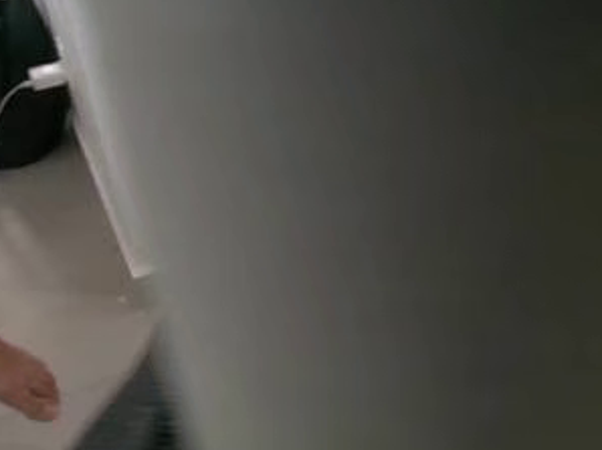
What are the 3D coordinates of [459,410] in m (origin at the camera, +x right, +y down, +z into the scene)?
(0.011, 0.013, 0.055)

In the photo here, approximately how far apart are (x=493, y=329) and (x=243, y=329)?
0.02 meters

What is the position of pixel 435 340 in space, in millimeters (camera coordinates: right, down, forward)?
(9, 8, 53)

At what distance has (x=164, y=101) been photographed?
0.06 m

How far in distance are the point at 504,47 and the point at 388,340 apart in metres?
0.02

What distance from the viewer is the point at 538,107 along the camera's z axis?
1.76 inches

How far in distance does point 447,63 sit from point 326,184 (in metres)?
0.01

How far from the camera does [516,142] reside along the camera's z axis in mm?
46

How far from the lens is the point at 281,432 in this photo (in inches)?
2.45

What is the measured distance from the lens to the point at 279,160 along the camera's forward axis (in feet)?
0.17

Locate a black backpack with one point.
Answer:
(1, 73)

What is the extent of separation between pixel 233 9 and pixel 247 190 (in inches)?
0.48

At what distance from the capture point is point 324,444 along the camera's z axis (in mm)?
61

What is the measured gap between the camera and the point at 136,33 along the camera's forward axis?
5.6 centimetres

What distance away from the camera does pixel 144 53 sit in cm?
5.6
